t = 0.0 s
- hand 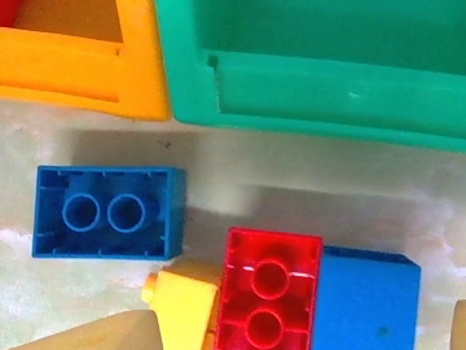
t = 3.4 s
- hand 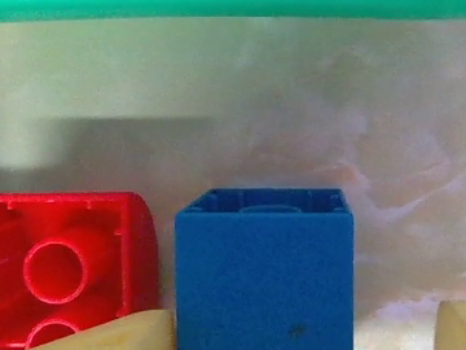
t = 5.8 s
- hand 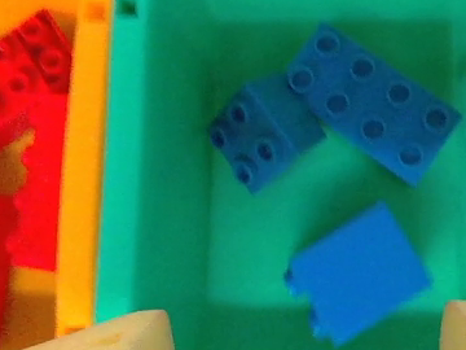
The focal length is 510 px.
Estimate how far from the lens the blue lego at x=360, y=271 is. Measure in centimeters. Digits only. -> 16.7
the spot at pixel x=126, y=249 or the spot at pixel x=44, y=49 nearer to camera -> spot at pixel x=126, y=249
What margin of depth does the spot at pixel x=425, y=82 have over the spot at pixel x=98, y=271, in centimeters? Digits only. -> 5.5
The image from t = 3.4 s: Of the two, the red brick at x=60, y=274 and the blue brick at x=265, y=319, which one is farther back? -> red brick
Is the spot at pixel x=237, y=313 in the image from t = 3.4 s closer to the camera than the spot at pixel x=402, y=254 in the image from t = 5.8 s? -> yes
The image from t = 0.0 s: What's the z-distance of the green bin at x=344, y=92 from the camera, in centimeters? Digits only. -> 15.0
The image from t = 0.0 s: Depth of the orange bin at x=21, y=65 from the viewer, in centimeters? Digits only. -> 16.9
